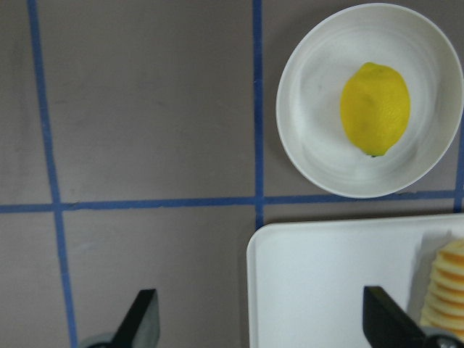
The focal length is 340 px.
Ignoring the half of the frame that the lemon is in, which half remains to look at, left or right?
left
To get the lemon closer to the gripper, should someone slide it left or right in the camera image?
left
